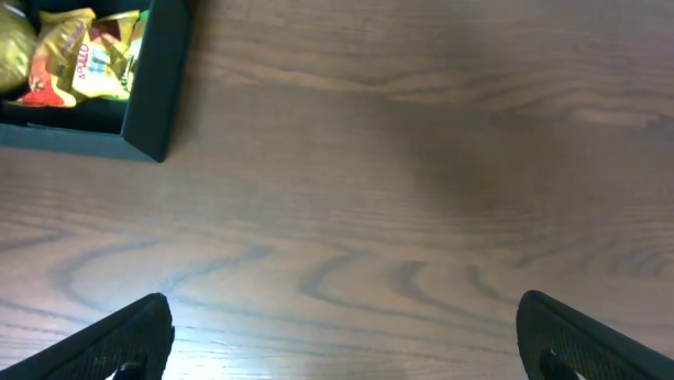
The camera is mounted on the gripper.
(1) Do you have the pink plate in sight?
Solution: No
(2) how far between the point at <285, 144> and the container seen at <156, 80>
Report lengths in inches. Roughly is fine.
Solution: 5 in
